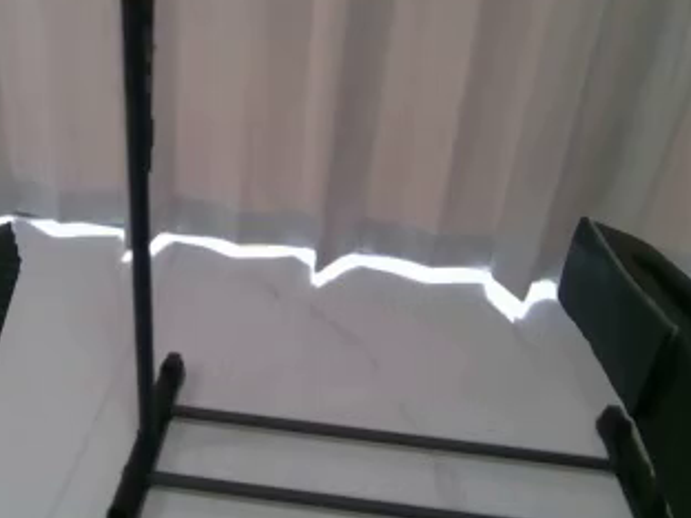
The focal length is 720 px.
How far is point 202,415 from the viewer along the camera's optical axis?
110.7 cm

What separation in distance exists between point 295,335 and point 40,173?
611 mm

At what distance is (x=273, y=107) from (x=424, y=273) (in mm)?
454

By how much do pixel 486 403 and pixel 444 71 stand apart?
576mm

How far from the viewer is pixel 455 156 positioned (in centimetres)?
137.4

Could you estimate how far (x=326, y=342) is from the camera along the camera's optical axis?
51.81 inches

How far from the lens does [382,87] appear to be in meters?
1.33

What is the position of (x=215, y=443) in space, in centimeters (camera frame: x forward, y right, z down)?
(106.9, -19.6, 28.0)

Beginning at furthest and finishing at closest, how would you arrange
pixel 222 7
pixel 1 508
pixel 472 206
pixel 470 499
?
pixel 472 206
pixel 222 7
pixel 470 499
pixel 1 508

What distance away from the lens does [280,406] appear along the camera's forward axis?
1162 mm

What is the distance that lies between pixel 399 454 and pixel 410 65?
26.35 inches

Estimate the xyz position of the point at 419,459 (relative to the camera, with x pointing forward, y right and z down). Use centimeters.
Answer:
(110.9, 10.8, 30.2)

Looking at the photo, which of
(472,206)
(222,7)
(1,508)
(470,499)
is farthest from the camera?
(472,206)

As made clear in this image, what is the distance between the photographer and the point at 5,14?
4.026ft

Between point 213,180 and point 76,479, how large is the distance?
25.65 inches

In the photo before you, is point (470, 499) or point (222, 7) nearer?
point (470, 499)

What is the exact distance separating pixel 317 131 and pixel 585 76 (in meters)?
0.46

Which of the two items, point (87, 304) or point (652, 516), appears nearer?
point (652, 516)

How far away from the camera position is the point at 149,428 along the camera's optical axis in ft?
3.27

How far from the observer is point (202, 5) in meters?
1.23

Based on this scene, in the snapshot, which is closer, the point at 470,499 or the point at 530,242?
the point at 470,499

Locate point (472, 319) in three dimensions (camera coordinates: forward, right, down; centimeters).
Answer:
(143.2, 23.8, 11.7)

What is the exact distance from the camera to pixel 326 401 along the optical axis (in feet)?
3.90
